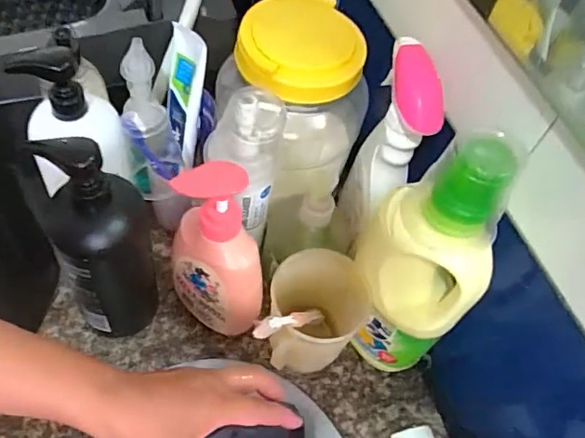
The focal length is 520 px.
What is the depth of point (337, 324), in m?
0.461
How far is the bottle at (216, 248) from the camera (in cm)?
46.8
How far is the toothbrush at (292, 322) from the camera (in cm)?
46.6
